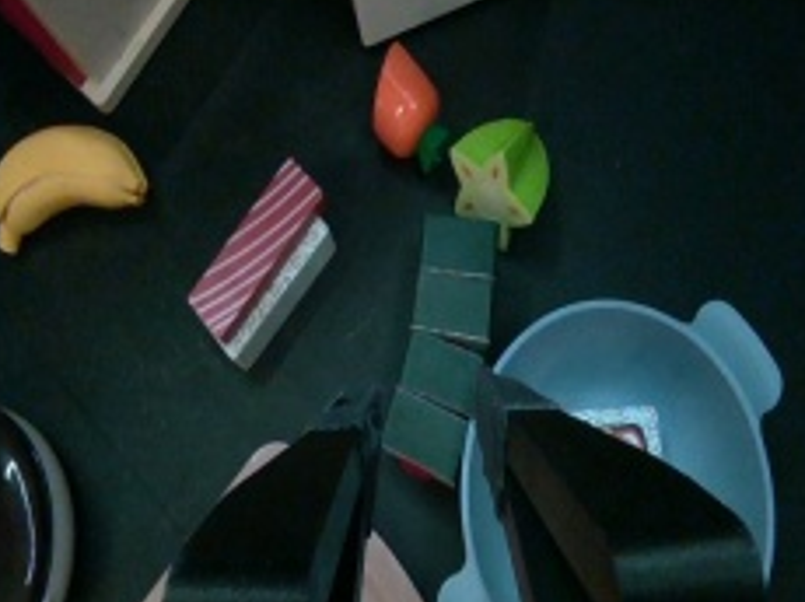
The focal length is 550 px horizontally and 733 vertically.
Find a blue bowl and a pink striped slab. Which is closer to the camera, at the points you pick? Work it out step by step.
Blue bowl: at (708, 449), depth: about 23.9 cm
Pink striped slab: at (264, 257), depth: about 28.2 cm
Comparison: 23.9 < 28.2
Closer to the camera: blue bowl
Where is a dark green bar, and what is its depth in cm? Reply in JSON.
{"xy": [449, 320], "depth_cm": 25.7}
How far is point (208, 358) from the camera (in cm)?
31.1
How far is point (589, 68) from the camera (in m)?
0.320
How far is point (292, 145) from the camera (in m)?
0.331
